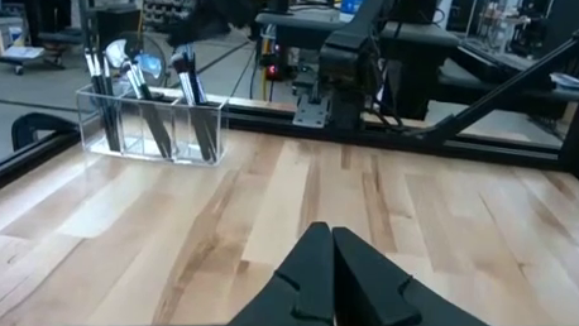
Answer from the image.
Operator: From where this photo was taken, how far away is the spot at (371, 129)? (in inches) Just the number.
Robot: 26.3
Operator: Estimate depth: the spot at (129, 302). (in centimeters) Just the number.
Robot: 30.0
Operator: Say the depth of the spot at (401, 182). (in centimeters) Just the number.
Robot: 53.1
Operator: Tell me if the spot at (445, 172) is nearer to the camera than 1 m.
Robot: yes
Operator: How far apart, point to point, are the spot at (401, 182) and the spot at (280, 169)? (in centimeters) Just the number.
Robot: 15.9
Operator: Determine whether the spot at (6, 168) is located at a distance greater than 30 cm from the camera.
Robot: yes
